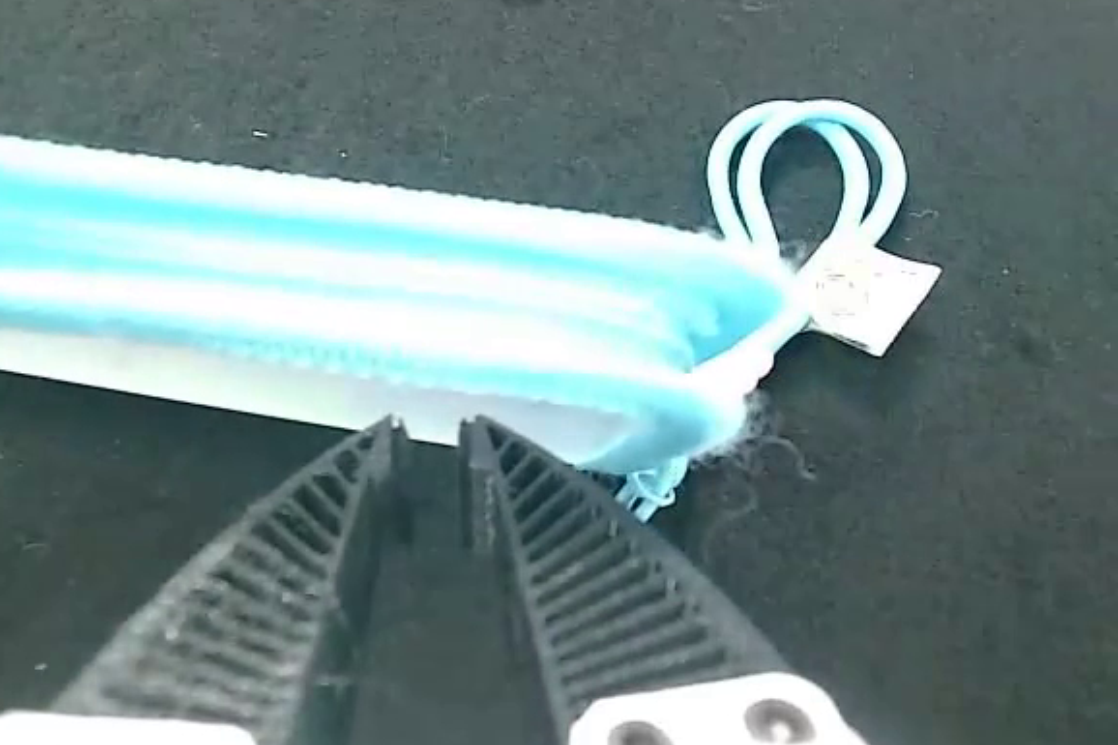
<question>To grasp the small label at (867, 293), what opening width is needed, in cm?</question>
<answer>I'd say 3 centimeters.</answer>
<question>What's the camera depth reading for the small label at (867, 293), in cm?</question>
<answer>22 centimeters or so.</answer>
